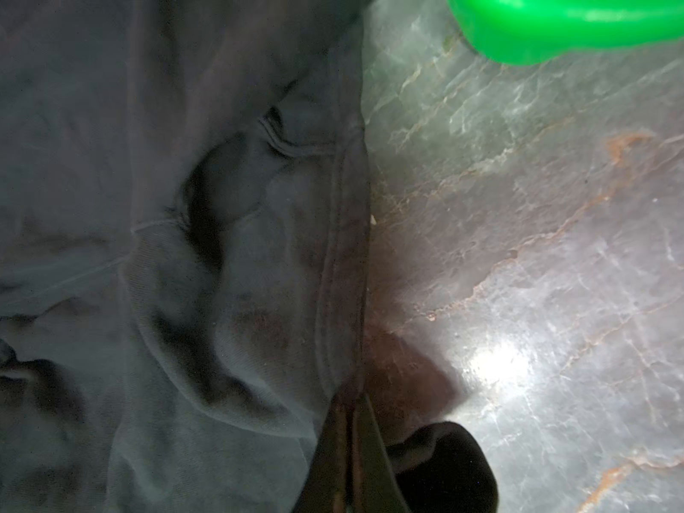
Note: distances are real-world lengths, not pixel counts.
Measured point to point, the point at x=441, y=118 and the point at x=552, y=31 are 3.7 inches apart.
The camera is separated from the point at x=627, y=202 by 5.6 inches.
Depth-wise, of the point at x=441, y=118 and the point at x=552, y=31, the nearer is the point at x=552, y=31.
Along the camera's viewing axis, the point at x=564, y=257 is 6.0 inches out.
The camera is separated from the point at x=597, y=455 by 6.2 inches.
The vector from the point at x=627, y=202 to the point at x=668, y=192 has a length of 0.7 inches.
